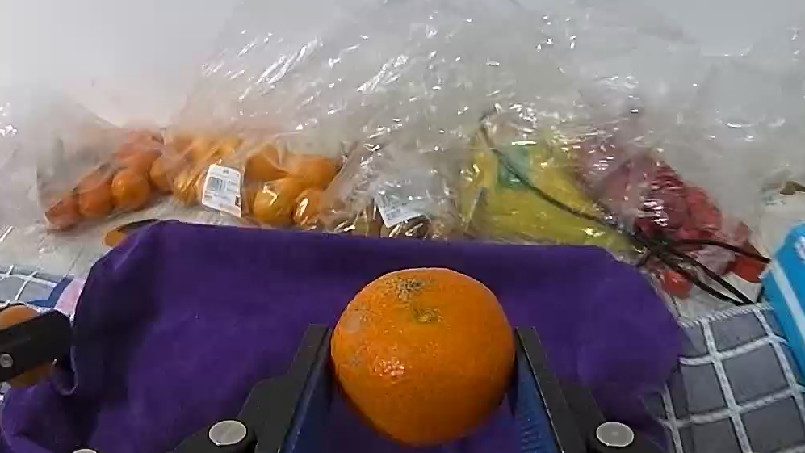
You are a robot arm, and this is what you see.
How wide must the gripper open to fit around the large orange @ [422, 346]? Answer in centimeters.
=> 4.0
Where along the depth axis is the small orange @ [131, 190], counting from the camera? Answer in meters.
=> 0.422
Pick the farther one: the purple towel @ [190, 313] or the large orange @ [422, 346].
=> purple towel
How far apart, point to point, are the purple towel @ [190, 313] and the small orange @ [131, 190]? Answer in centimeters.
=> 18.4
